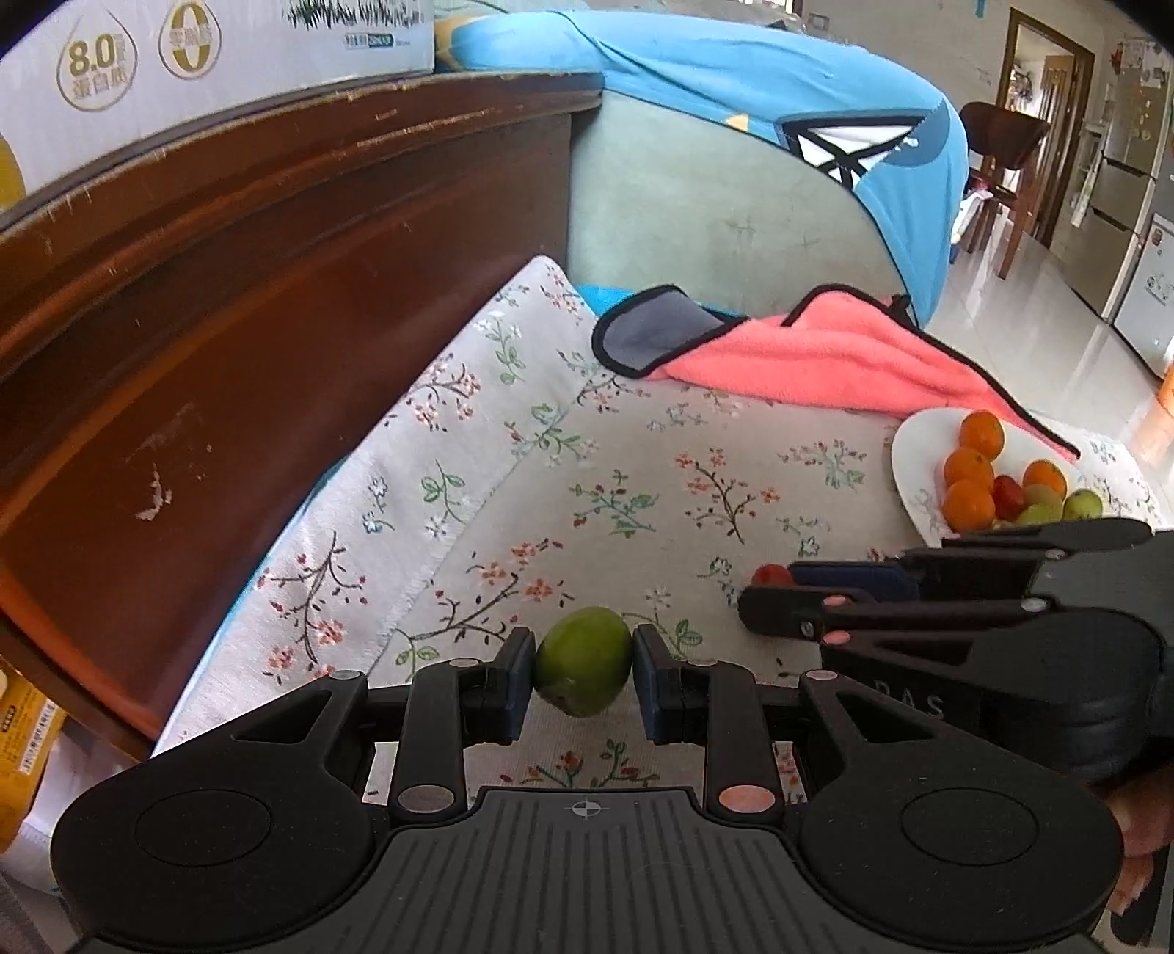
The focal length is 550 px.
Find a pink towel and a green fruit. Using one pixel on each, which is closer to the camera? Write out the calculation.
Pink towel: at (841, 352), depth ≈ 31.8 cm
Green fruit: at (585, 657), depth ≈ 13.7 cm
Comparison: 13.7 < 31.8
Answer: green fruit
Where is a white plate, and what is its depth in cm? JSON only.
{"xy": [927, 439], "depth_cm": 29.0}
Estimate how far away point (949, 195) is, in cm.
30.3
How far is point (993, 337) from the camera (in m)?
1.283
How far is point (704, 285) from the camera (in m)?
0.427
